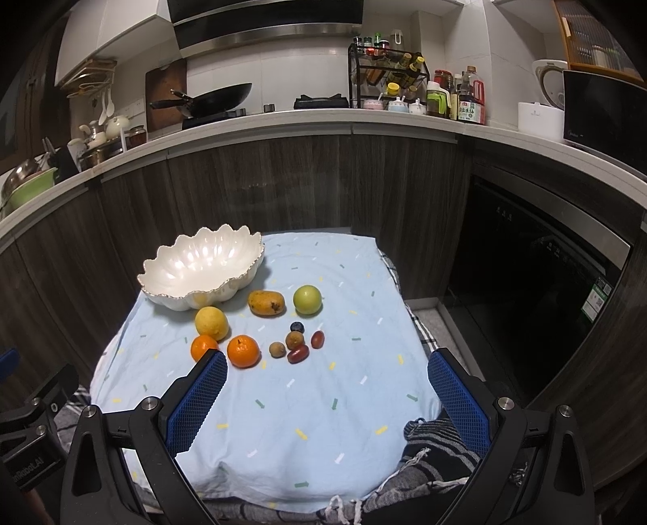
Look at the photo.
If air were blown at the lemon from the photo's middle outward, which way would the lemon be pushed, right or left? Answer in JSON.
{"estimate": "left"}
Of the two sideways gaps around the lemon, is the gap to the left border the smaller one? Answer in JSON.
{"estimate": "yes"}
